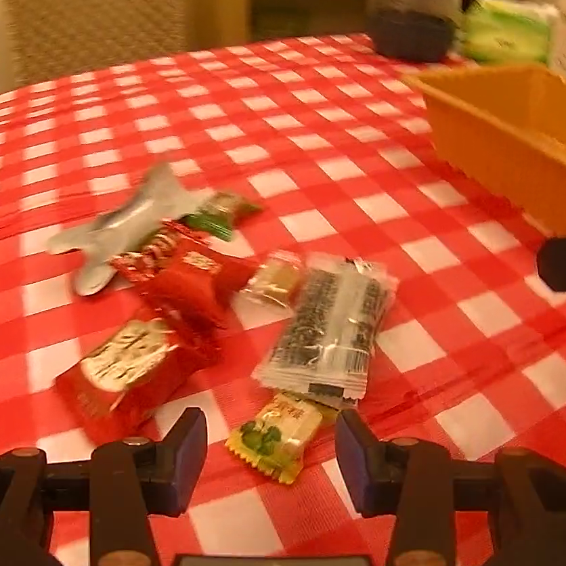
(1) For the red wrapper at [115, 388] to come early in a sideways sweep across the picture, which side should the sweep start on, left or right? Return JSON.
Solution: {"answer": "left"}
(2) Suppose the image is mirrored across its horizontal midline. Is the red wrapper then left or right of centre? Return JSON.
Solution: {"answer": "left"}
